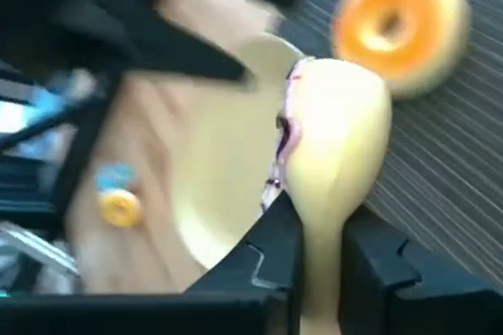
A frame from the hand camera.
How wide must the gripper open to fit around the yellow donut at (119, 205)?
5 centimetres.
